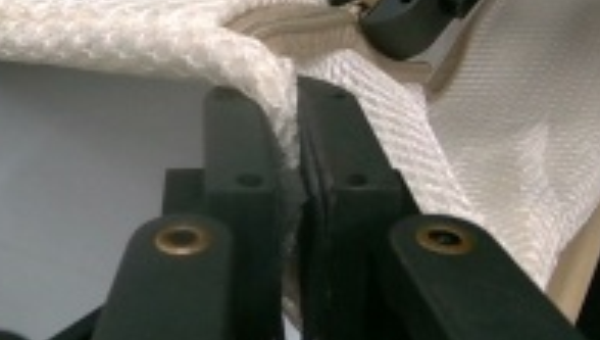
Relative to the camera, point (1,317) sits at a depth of 0.189 metres.
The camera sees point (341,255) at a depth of 0.081 metres.
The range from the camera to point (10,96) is 0.229 metres.
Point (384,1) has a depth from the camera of 0.167 metres.
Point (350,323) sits 0.083 metres from the camera.
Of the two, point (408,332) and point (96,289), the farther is point (96,289).
